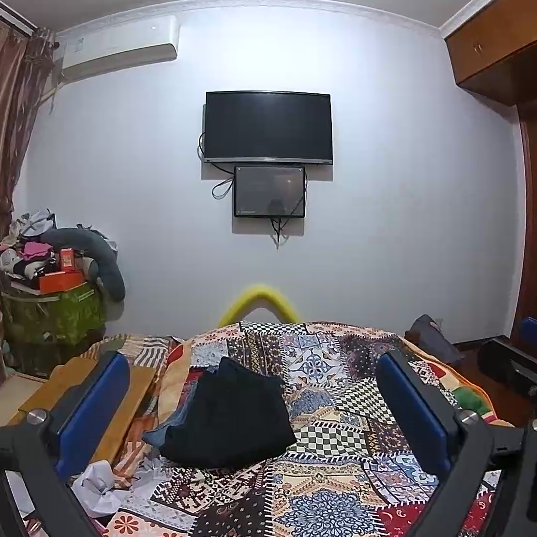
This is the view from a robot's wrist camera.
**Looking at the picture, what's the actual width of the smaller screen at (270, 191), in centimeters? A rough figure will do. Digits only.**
40

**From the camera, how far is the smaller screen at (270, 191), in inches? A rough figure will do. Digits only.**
62

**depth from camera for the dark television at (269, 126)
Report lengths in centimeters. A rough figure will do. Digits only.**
150

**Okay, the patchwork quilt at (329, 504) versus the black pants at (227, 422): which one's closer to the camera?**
patchwork quilt

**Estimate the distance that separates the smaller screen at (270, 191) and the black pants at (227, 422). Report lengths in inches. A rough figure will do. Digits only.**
49

